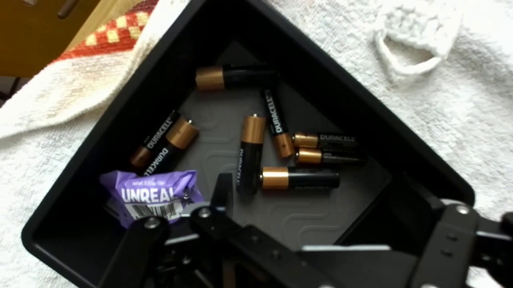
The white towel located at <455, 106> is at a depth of 18.7 cm.
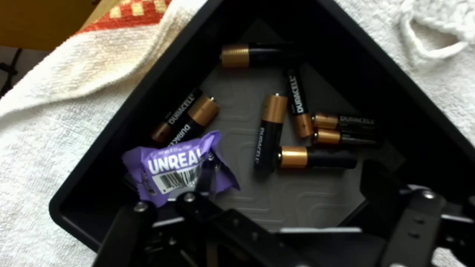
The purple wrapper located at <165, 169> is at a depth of 14.8 cm.
